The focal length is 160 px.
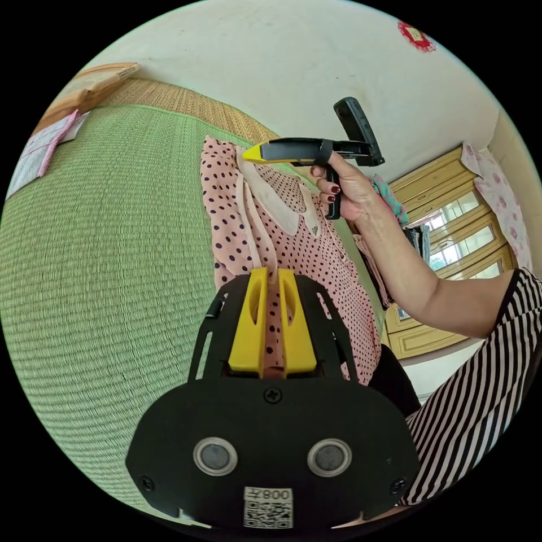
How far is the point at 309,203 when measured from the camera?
20.14 inches

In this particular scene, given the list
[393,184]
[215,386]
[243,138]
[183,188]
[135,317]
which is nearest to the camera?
[215,386]

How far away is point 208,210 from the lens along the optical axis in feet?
0.684

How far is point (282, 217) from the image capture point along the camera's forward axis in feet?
1.123

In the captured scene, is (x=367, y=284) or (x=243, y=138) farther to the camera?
(x=367, y=284)

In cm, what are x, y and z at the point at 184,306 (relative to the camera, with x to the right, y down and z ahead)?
(-9.6, 3.3, 15.3)

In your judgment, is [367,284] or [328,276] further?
[367,284]

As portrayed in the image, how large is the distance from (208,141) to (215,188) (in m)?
0.123

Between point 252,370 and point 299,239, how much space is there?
0.336 metres

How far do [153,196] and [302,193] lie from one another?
477mm

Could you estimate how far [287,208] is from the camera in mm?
371

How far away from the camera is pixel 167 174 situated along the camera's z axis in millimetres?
178

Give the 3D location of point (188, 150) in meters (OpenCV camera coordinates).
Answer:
(-0.161, -0.235, 0.216)

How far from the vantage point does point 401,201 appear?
1348 mm

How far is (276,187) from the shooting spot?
1.298 feet

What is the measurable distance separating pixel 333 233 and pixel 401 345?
191.9 centimetres

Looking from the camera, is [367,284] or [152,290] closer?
[152,290]

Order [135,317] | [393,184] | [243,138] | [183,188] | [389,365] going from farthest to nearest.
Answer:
1. [393,184]
2. [389,365]
3. [243,138]
4. [183,188]
5. [135,317]

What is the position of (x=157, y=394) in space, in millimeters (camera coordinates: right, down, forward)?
(-110, 111, 98)

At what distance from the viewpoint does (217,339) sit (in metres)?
0.071

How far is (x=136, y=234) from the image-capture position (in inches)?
5.23

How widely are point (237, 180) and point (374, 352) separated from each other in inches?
25.68

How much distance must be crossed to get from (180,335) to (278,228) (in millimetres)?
259
